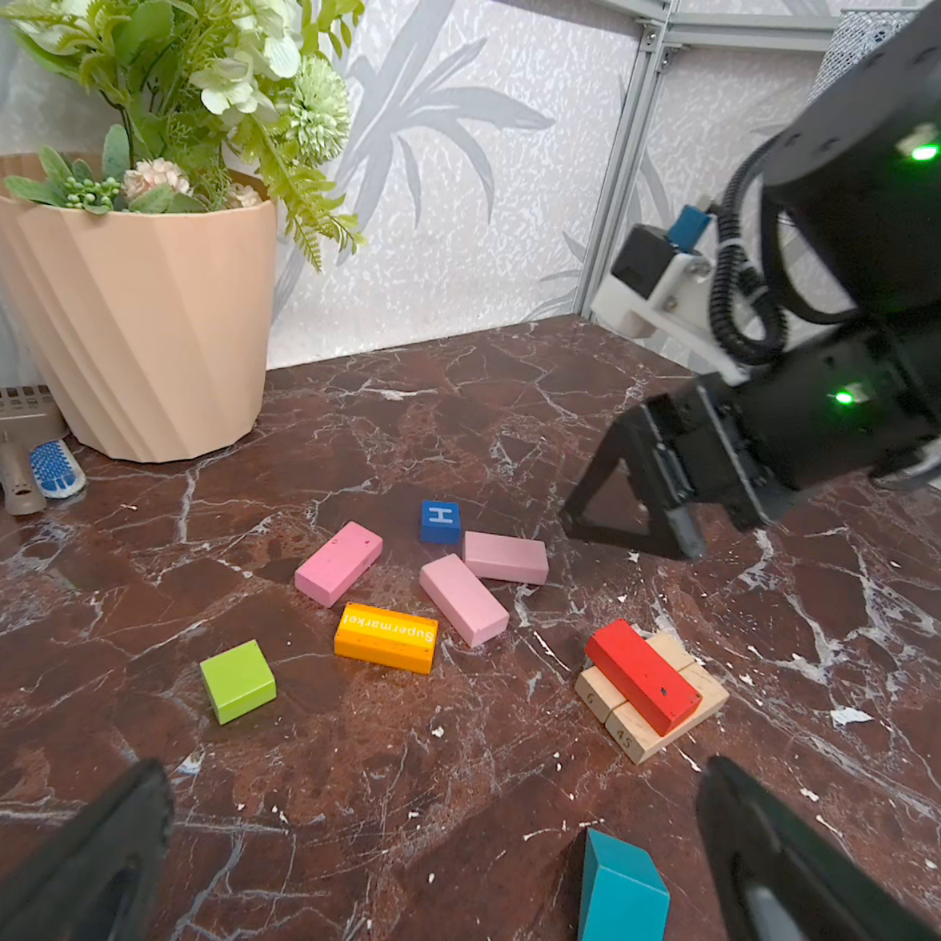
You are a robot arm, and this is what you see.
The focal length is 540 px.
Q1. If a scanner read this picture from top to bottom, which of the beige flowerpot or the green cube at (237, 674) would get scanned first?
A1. the beige flowerpot

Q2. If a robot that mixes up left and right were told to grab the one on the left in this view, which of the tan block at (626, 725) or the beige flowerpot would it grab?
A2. the tan block

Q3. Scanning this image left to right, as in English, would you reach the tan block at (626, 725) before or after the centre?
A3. after

